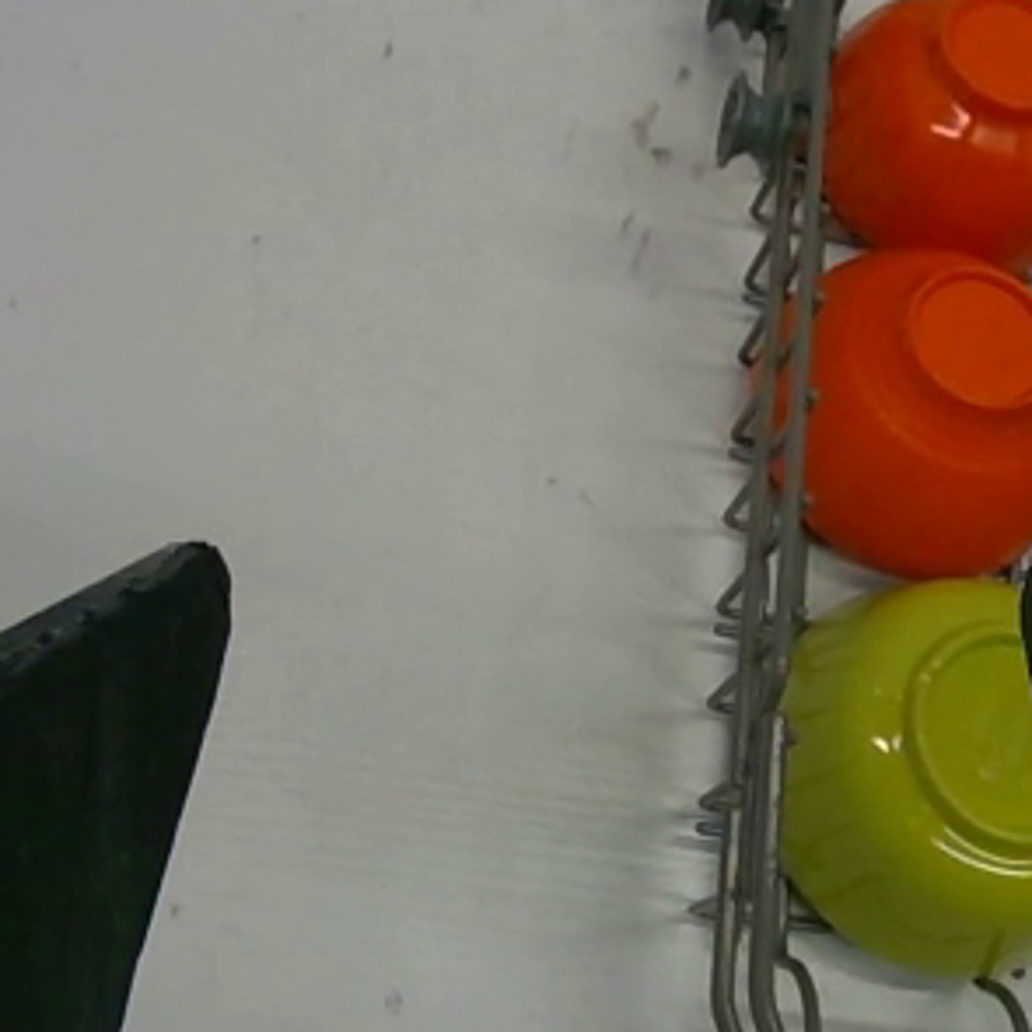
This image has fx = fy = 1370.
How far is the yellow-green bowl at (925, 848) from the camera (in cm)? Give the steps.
Physical size: about 10.1 cm
Edges: (875, 596), (947, 974)
Size in pixels = sqrt((947 - 875)^2 + (974 - 596)^2) = 385 px
Distance = focal length * physical size / size in pixels = 1370 * 10.1 / 385 = 35.9 cm
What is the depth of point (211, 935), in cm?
35.1
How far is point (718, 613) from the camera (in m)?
0.417
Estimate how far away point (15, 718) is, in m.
0.105
